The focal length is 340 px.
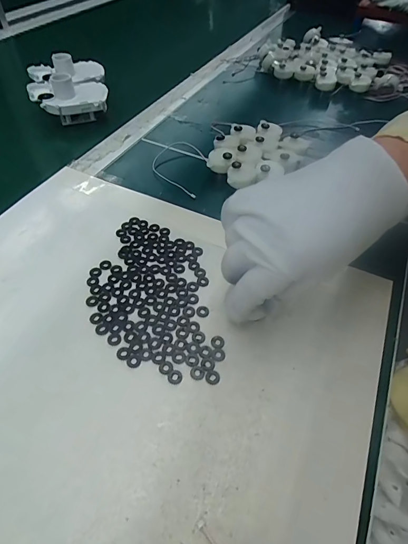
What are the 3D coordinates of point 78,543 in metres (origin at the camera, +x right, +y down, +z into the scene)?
(-0.070, 0.152, 0.189)

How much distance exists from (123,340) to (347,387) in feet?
0.571

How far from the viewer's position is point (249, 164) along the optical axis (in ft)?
1.250

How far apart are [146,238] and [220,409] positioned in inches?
7.00

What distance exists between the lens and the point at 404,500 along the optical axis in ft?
0.967

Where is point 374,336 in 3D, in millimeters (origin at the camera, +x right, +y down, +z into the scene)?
(143, 54, 282)

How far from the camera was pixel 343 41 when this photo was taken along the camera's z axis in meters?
0.627

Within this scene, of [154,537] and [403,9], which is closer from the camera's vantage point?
[154,537]

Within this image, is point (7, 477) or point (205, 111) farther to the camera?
point (205, 111)

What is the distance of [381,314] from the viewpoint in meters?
0.297

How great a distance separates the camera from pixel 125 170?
15.99 inches

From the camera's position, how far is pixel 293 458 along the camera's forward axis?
218 mm

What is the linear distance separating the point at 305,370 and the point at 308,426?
1.61 inches

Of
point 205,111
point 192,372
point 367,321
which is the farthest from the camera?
point 205,111

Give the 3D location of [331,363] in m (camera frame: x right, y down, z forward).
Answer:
(0.099, 0.071, 0.262)

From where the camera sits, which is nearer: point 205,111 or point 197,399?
point 197,399

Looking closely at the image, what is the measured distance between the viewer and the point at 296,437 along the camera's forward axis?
0.226 meters

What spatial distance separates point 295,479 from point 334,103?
0.533m

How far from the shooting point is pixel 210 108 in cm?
50.9

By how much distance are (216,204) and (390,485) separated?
1.040 feet

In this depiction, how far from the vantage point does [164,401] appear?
0.780 feet

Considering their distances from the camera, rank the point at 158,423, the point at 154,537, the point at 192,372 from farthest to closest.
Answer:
1. the point at 192,372
2. the point at 158,423
3. the point at 154,537

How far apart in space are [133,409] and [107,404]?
1.9cm
